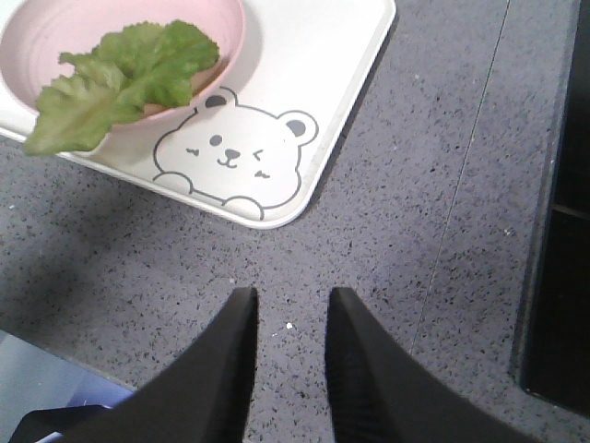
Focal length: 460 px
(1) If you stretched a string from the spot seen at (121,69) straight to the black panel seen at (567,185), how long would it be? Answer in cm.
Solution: 31.4
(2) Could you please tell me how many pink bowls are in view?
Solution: One pink bowl
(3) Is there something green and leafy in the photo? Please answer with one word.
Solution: Yes
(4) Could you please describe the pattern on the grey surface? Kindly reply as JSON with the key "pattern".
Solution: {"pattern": "speckled"}
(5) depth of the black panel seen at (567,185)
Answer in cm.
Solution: 29.6
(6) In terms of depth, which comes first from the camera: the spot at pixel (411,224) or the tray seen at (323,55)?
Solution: spot at pixel (411,224)
